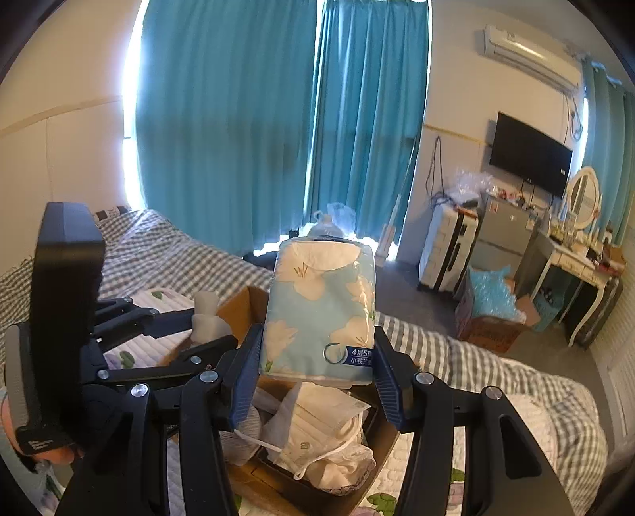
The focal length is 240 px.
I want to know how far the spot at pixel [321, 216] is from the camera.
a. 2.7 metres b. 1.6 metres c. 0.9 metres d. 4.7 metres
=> b. 1.6 metres
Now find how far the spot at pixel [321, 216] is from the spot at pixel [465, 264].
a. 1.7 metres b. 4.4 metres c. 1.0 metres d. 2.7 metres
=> c. 1.0 metres
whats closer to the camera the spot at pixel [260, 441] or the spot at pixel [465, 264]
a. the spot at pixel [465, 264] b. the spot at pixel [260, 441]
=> b. the spot at pixel [260, 441]
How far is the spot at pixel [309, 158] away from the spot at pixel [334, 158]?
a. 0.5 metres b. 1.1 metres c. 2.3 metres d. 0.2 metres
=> d. 0.2 metres
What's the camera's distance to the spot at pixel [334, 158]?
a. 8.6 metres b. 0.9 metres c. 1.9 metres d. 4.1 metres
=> c. 1.9 metres
